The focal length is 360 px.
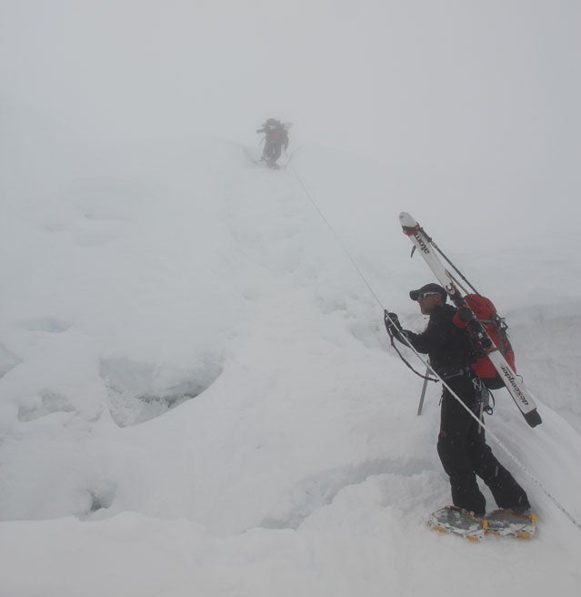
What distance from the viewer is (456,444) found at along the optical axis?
3361mm

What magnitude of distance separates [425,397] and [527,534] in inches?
73.5

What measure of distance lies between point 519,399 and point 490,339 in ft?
2.08

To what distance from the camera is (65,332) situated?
17.4 feet

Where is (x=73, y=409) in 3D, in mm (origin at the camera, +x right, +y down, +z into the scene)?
(-2782, 1426, 4656)

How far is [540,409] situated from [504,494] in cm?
162

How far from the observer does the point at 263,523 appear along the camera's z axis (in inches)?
132

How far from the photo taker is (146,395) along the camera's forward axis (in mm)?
5160

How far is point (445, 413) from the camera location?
3506 millimetres

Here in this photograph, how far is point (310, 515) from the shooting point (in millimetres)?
3383

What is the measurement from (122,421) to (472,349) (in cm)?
439

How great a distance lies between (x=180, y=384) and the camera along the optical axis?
17.2 feet

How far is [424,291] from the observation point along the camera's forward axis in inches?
148

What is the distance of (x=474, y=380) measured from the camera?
11.6ft

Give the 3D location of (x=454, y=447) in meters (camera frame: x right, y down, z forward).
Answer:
(1.51, 1.37, 3.36)

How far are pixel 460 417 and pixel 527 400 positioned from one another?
24.6 inches

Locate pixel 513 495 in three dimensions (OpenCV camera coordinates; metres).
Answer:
(1.94, 1.71, 3.17)

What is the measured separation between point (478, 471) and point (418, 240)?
2.67 metres
